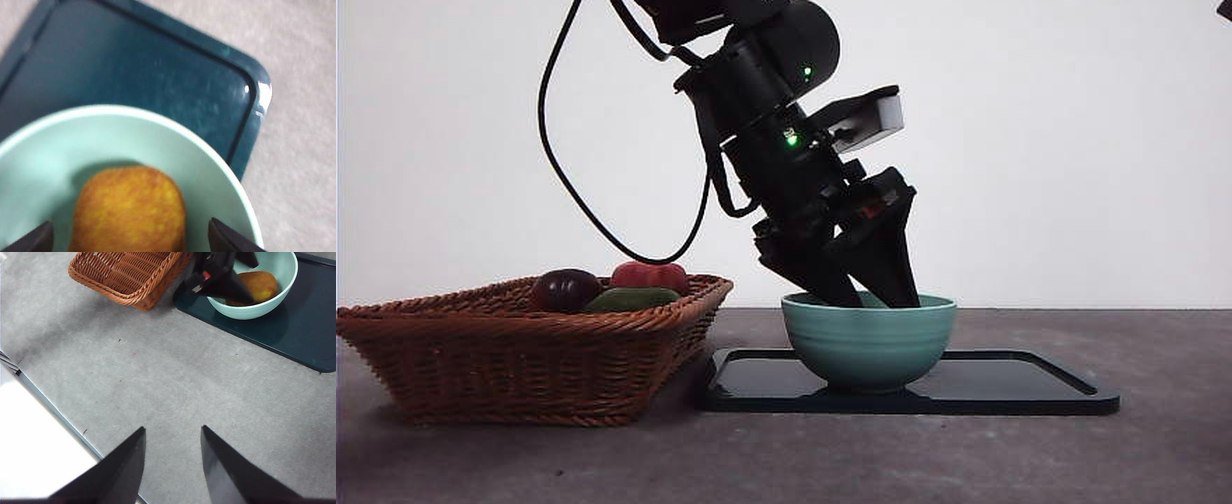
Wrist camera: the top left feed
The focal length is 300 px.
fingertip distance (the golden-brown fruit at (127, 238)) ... 0.5 inches
